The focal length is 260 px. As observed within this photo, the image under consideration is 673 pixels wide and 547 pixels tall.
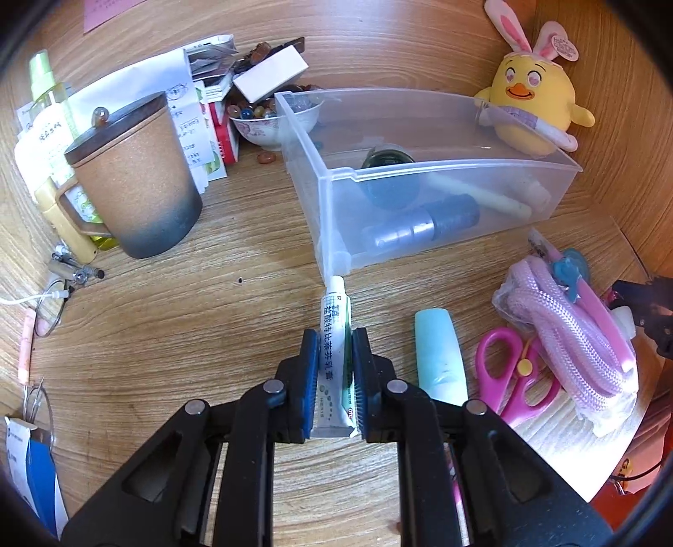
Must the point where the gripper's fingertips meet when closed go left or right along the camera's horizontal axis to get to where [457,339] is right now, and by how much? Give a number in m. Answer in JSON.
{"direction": "right", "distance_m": 0.065}

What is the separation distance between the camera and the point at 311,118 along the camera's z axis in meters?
0.219

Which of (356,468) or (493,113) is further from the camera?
(493,113)

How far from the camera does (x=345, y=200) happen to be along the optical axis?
0.362ft

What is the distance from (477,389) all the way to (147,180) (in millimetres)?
239

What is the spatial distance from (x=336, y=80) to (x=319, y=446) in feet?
1.252

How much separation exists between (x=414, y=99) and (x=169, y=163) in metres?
0.240

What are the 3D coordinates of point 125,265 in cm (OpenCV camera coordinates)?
(-18.4, -0.5, 17.1)

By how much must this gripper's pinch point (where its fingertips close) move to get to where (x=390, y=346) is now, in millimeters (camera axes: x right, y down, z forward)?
(30, 6, 5)

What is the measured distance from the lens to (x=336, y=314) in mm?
121

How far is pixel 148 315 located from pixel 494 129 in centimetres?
39.7

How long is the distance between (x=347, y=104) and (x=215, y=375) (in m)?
0.251

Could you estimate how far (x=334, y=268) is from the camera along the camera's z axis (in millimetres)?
152

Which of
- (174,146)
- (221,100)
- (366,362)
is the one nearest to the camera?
(366,362)

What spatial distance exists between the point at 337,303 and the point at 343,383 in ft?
0.138

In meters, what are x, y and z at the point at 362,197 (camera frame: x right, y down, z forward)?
(0.012, -0.034, 0.113)

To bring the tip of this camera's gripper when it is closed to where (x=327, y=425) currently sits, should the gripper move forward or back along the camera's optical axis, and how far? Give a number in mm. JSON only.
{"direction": "back", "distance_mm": 41}

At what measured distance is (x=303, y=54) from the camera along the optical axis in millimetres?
239

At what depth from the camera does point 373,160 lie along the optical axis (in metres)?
0.195

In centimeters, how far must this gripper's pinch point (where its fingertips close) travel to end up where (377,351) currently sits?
2.4

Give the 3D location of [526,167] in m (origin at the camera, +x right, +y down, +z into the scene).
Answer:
(0.126, -0.069, 0.126)

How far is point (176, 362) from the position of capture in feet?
0.414

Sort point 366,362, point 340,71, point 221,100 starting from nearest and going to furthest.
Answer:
point 366,362 → point 221,100 → point 340,71

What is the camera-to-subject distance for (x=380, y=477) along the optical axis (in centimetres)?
9.2

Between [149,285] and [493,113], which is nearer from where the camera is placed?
[149,285]

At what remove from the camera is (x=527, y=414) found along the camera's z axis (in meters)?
0.091

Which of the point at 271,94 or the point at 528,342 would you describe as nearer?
the point at 528,342
